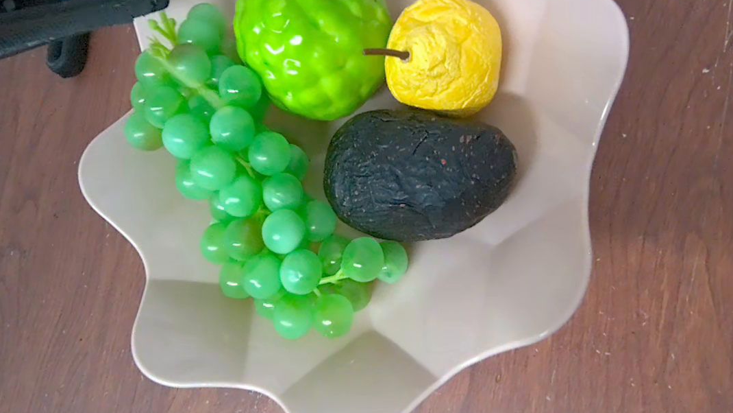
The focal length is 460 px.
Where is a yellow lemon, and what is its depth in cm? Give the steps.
Location: (442, 64)
Endpoints: (388, 42), (502, 64)
Apparent size = √((502 - 388)² + (64 - 42)²) = 116 px
Actual size ≈ 4.9 cm
Distance from the camera = focal length × actual size / apparent size = 460 × 4.9 / 116 = 19.4 cm
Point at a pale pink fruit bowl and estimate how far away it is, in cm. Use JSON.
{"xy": [422, 352], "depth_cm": 19.2}
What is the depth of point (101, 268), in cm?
30.1
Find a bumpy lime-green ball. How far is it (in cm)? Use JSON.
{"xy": [312, 30], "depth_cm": 19.4}
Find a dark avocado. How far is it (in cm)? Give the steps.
Location: (422, 174)
Endpoints: (325, 161), (509, 192)
Apparent size = √((509 - 325)² + (192 - 161)²) = 187 px
Actual size ≈ 8.1 cm
Distance from the camera = focal length × actual size / apparent size = 460 × 8.1 / 187 = 19.9 cm
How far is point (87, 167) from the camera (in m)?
0.228
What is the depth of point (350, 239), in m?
0.220
